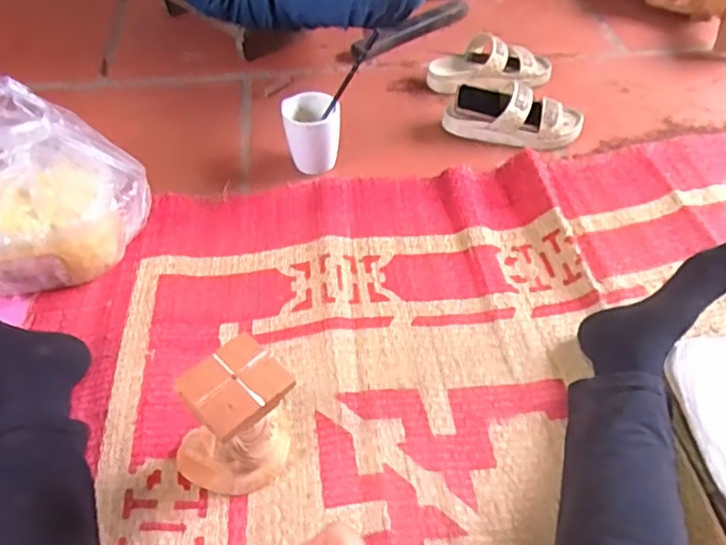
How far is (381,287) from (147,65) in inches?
26.14

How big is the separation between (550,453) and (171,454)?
0.395 metres

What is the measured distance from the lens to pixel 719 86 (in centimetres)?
111.2

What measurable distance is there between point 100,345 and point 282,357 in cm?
21.5

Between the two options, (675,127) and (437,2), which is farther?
(437,2)

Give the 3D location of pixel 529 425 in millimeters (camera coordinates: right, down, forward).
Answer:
(182, 168, 681)

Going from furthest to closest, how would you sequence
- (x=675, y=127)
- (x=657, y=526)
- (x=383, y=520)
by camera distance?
(x=675, y=127)
(x=383, y=520)
(x=657, y=526)

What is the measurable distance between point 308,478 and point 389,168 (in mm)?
518

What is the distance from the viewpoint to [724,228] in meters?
0.871

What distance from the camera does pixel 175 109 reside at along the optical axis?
3.581 feet

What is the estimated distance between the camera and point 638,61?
118.1 centimetres

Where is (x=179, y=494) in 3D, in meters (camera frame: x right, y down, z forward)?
(-0.182, 0.220, 0.615)

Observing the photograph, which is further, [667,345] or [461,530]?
[667,345]

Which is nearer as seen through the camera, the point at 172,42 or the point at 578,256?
the point at 578,256

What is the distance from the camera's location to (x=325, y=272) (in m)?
0.820

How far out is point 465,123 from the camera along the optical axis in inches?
38.80

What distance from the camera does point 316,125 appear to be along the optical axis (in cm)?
90.0

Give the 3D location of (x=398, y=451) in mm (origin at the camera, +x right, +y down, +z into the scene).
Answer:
(38, 190, 660)

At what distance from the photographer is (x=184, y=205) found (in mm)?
903

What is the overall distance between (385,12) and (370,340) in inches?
20.52

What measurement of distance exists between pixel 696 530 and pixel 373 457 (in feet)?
1.036

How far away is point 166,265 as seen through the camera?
0.809 meters

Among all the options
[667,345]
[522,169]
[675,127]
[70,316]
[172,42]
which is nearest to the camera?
[667,345]
